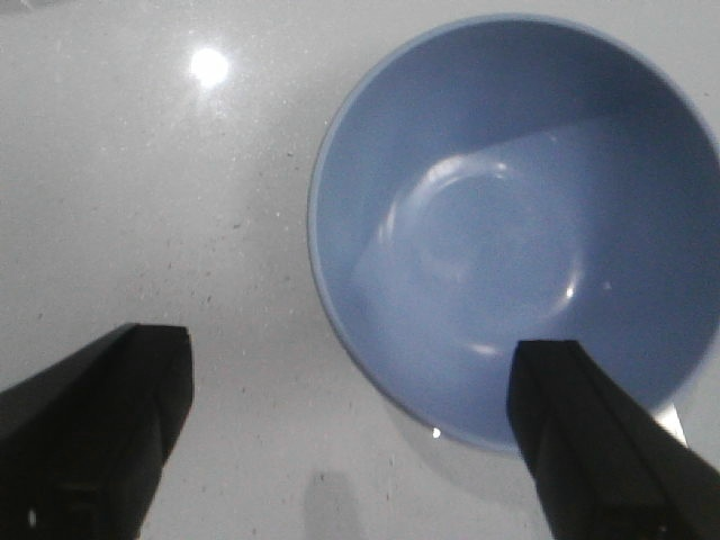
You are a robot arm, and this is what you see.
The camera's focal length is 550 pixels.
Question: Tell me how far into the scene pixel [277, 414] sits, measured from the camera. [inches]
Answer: About 8.5 inches.

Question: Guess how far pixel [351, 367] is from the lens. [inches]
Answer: Around 8.6 inches.

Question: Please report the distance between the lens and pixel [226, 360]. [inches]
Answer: I'd estimate 8.6 inches.

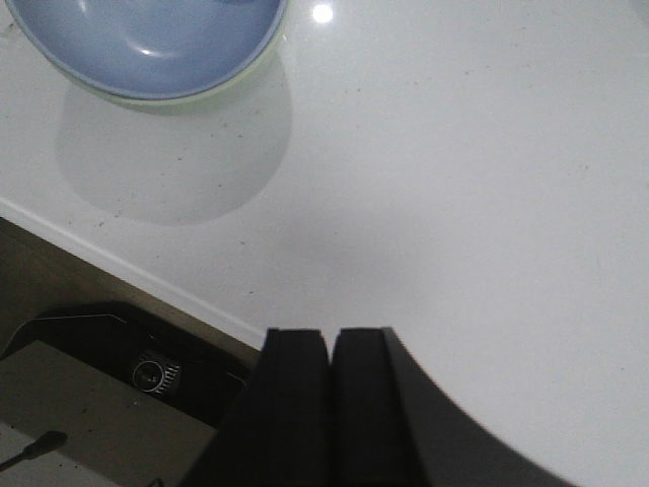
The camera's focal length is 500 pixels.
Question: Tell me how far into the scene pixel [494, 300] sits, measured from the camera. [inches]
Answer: About 11.4 inches.

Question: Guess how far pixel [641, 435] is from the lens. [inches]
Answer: Around 11.0 inches.

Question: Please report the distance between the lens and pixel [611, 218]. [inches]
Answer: I'd estimate 11.8 inches.

